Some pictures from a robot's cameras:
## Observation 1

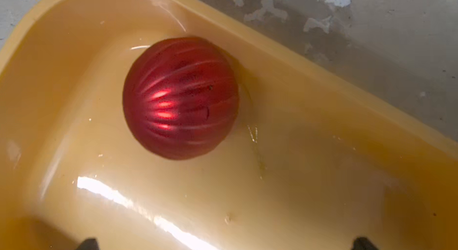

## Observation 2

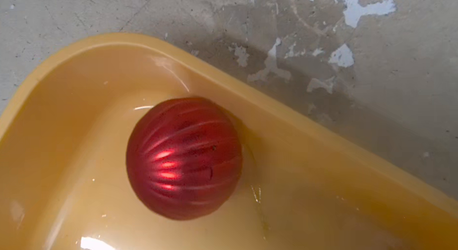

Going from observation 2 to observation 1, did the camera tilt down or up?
Down
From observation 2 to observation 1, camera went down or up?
Down
